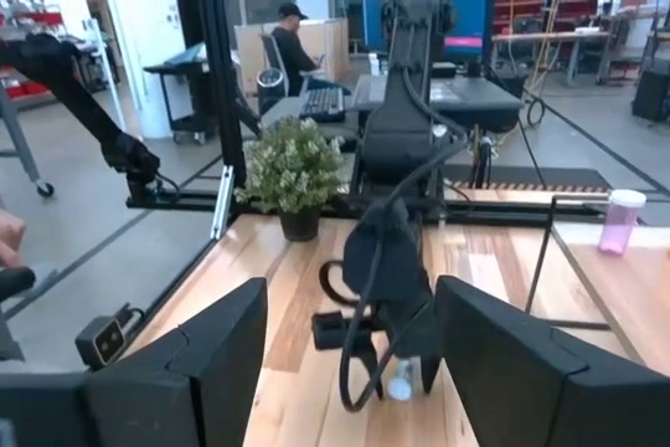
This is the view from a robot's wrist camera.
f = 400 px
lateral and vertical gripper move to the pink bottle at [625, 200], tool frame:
0.281 metres to the right, then 0.054 metres down
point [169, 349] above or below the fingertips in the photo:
below
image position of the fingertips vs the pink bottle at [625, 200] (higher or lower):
lower
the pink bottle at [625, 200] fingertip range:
0.388 metres
